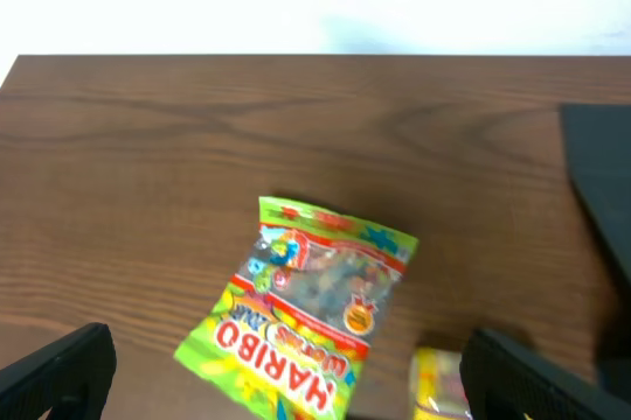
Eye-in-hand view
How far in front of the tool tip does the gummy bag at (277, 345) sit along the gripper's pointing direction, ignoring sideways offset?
The gummy bag at (277, 345) is 0.155 m ahead.
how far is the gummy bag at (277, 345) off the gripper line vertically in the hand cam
I'd say 0.160 m down.
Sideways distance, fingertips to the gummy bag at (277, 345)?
Should be 0.005 m to the left.
